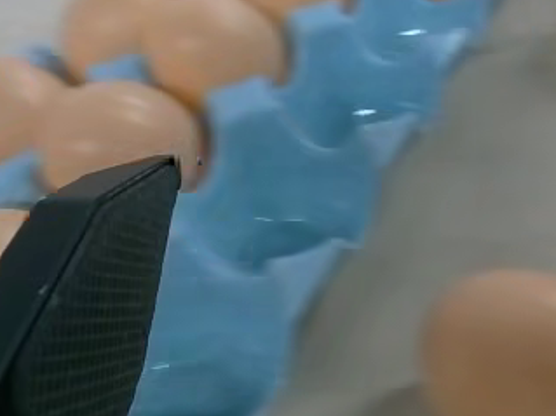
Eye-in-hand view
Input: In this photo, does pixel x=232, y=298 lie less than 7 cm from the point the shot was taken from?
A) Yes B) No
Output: B) No
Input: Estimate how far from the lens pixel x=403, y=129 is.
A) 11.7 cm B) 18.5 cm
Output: B) 18.5 cm
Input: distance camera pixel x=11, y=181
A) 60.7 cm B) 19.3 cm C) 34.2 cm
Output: B) 19.3 cm
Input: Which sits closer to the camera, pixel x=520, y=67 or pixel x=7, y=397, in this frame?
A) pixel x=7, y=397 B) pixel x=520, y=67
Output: A) pixel x=7, y=397
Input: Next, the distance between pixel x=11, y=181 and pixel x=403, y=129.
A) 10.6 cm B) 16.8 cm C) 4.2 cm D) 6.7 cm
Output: A) 10.6 cm
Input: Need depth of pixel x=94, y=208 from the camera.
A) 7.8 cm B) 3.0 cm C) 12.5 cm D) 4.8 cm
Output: A) 7.8 cm
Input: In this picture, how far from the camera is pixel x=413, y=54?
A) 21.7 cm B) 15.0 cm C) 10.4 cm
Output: A) 21.7 cm
